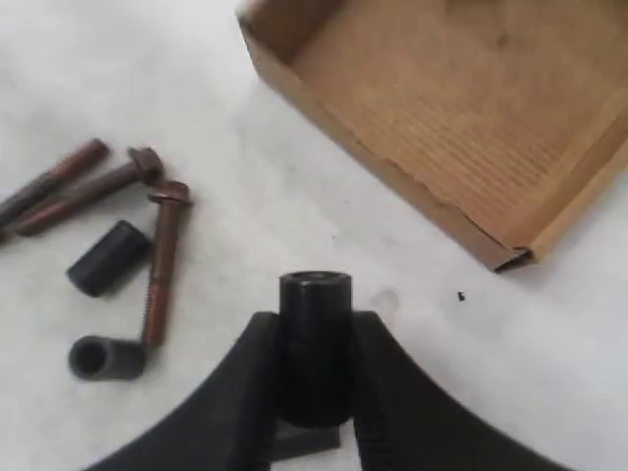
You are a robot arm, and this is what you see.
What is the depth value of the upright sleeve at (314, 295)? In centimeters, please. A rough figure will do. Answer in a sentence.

The distance from the camera to the upright sleeve at (314, 295) is 11 cm.

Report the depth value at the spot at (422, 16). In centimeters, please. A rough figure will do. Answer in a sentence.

The distance from the camera to the spot at (422, 16) is 25 cm.

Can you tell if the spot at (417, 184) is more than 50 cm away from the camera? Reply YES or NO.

NO

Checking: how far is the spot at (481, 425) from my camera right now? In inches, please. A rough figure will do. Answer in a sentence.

In this image, the depth of the spot at (481, 425) is roughly 3 in.

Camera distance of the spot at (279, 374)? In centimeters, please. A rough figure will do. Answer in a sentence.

The estimated depth of the spot at (279, 374) from the camera is 11 cm.

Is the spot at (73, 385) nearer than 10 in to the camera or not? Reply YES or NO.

YES

